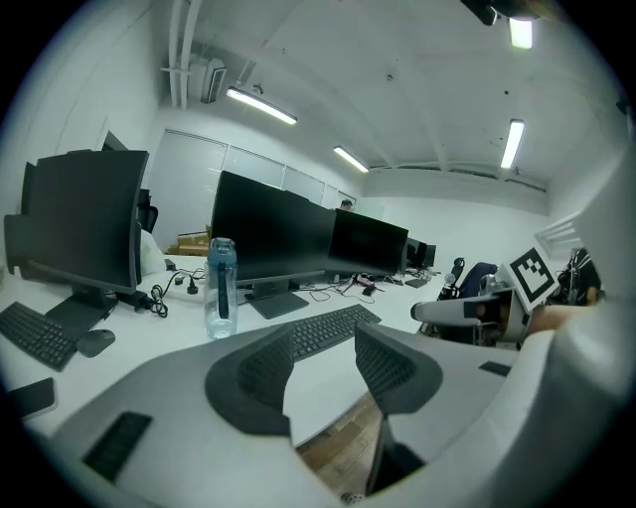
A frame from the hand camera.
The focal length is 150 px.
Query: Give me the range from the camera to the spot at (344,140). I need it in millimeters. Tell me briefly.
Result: In this image, the depth of the spot at (344,140) is roughly 3405 millimeters.
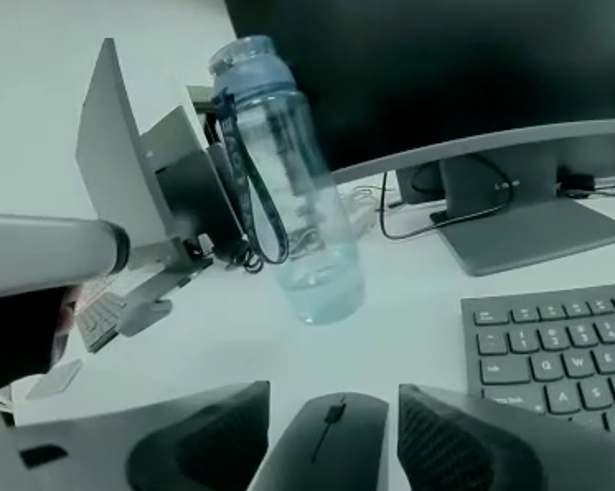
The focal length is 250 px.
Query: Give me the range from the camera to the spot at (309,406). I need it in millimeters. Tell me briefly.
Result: In this image, the depth of the spot at (309,406) is roughly 143 millimeters.
